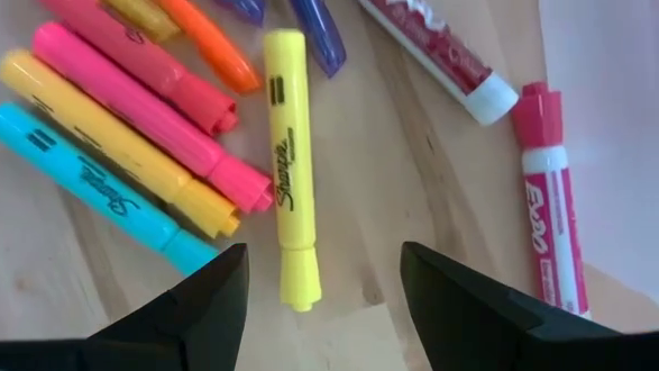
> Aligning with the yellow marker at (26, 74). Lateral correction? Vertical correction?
12.6 centimetres left and 5.1 centimetres up should do it.
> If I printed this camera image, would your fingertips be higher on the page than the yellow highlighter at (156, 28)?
No.
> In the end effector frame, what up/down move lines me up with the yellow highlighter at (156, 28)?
Approximately 7.0 centimetres up.
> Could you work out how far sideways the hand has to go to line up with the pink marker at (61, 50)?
Looks like 11.1 centimetres left.
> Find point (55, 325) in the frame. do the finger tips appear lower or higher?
In the frame, the finger tips appear higher than point (55, 325).
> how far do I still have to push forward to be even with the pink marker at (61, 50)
7.0 centimetres from the fingertips.
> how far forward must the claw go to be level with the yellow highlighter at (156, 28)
About 8.2 centimetres, forward only.
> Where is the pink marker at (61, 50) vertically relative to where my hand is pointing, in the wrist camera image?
I'd say 6.1 centimetres up.
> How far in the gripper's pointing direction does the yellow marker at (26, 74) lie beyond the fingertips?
Approx. 6.6 centimetres.
